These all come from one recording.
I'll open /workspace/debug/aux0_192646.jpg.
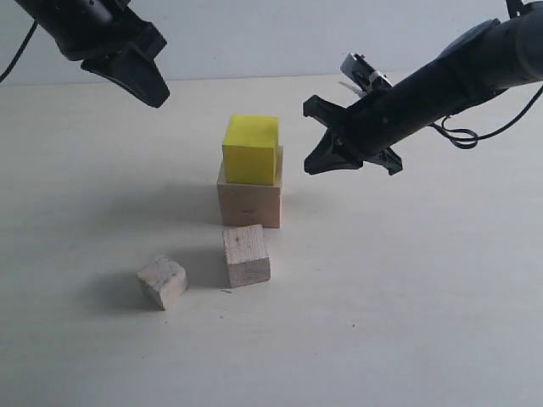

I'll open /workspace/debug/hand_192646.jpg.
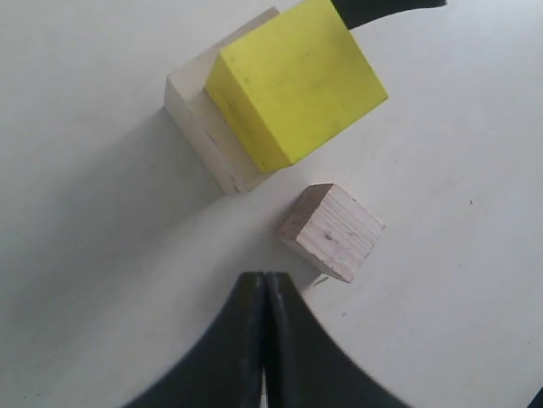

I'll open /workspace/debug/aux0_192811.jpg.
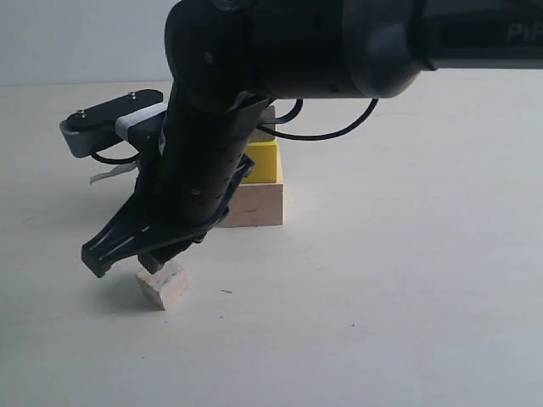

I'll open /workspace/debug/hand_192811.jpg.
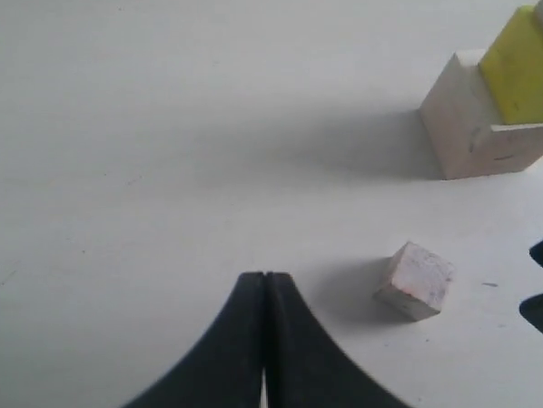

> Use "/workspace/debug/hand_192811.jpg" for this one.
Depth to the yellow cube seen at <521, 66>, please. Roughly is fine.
Its depth is about 32 cm.
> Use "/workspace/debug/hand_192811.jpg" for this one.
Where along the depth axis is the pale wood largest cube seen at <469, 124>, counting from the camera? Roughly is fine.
Roughly 36 cm.
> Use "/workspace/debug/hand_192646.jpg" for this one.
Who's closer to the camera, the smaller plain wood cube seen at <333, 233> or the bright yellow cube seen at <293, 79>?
The bright yellow cube is closest.
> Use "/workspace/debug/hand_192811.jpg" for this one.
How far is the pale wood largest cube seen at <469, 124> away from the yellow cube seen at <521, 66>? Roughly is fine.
Roughly 6 cm in a straight line.
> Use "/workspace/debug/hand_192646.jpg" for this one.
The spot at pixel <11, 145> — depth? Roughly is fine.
That's 30 cm.
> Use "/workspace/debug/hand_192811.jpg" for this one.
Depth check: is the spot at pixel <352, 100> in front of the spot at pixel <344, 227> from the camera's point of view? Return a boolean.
False
